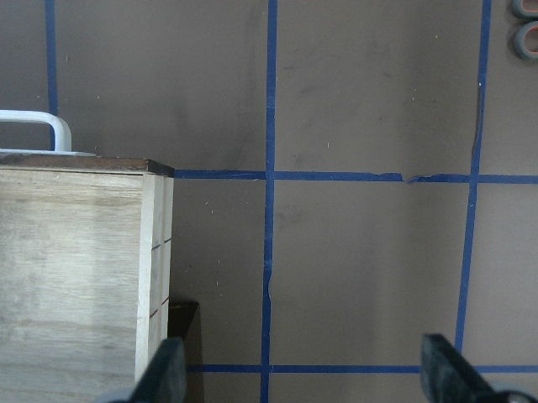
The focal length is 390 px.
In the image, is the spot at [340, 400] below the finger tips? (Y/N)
Y

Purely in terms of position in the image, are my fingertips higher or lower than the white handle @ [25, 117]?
lower

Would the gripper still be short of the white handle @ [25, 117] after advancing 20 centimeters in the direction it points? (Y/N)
N

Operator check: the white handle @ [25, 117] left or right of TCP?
left

